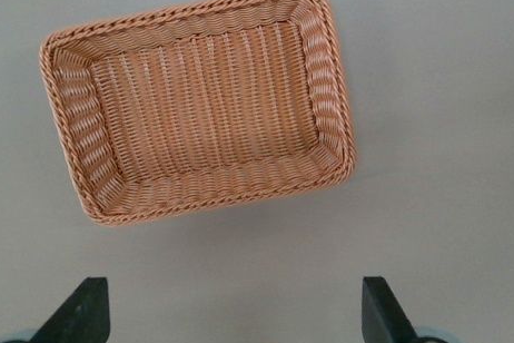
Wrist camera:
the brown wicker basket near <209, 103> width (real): 0.239 meters
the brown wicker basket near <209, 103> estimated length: 0.340 meters
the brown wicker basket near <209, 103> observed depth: 0.560 meters
